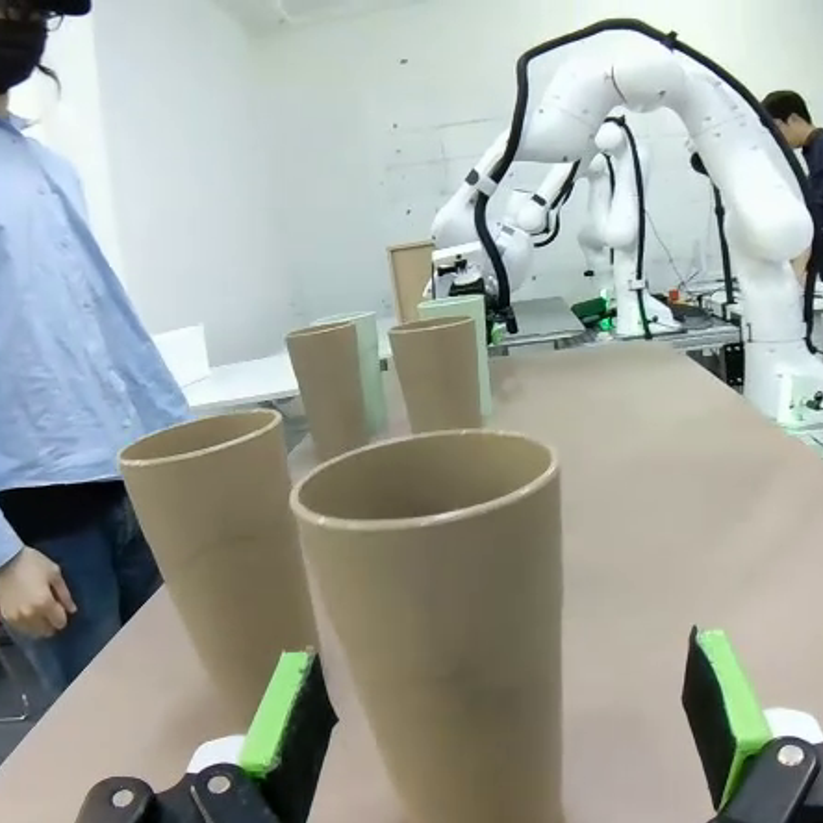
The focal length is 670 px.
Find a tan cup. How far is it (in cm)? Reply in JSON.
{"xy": [432, 351], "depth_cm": 62.0}
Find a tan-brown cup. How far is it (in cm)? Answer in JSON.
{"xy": [429, 532], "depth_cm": 18.5}
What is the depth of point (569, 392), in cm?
96.9
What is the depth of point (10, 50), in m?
0.660
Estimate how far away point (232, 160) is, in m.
2.967
